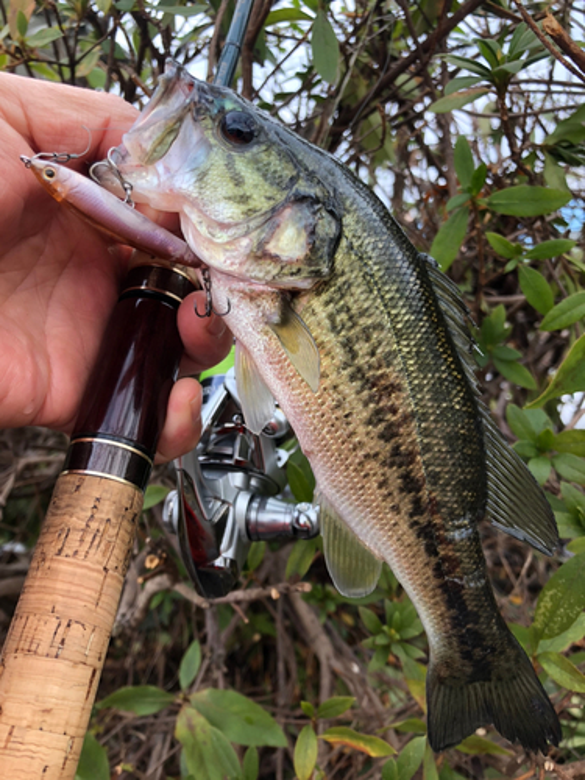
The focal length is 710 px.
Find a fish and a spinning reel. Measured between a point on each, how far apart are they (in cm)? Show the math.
Fish: at (358, 381), depth ≈ 21.7 cm
Spinning reel: at (231, 492), depth ≈ 26.5 cm
Difference in the image plane ≈ 5.9 cm
Depth difference = 26.5 − 21.7 = 4.8 cm
Straight-line distance = √(difference in the image plane² + depth difference²) = √(5.9² + 4.8²) = 7.6 cm
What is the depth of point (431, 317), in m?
0.22
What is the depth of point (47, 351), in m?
0.23
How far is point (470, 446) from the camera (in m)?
0.23
